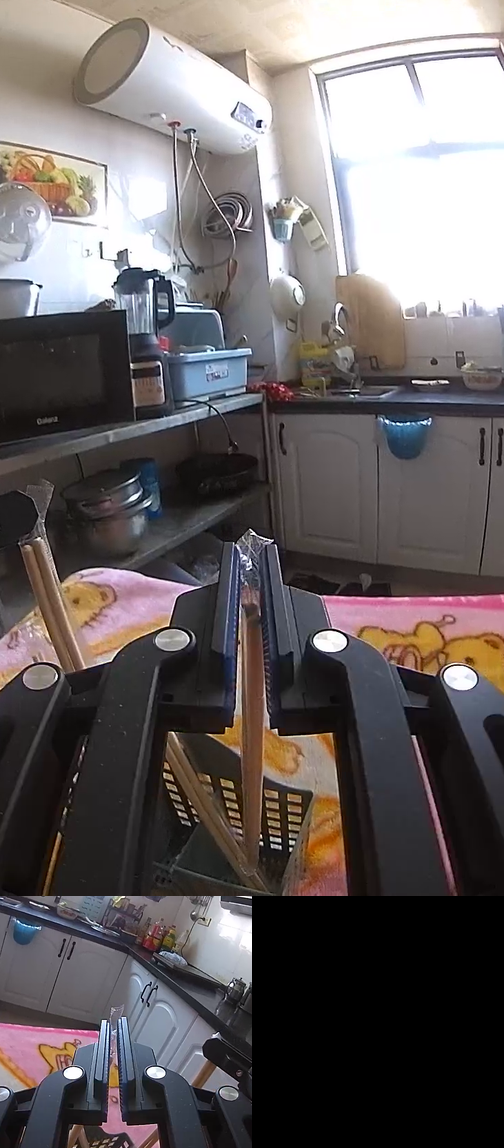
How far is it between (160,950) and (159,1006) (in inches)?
32.90

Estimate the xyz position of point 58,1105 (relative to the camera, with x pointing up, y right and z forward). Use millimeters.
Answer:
(-26, -20, 67)

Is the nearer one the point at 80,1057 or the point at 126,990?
the point at 80,1057

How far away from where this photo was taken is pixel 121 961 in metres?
1.551

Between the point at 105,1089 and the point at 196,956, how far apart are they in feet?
5.996

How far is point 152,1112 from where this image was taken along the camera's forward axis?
2.96 inches

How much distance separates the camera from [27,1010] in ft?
5.075

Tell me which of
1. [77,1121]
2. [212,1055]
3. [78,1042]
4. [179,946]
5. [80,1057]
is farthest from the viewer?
[179,946]

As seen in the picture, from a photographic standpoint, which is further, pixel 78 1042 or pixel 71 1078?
pixel 78 1042

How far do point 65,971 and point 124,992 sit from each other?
0.407 metres

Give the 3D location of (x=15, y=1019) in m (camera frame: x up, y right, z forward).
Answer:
(-0.008, -0.745, 1.468)

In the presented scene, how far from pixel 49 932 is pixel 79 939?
0.653 ft

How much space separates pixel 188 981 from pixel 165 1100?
1184 millimetres

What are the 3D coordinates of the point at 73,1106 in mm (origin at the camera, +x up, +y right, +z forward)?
(-29, -17, 75)

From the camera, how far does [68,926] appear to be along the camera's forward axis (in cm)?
131.3

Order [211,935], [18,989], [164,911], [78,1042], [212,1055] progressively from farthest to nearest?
1. [164,911]
2. [211,935]
3. [18,989]
4. [78,1042]
5. [212,1055]

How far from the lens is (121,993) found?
5.016 feet

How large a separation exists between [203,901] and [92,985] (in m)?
1.189

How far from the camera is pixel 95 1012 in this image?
169.7 centimetres

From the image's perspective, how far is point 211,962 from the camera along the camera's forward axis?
158.8 centimetres

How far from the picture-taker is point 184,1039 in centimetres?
94.9

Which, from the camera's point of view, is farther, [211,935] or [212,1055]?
[211,935]

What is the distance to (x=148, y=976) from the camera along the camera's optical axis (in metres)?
1.287
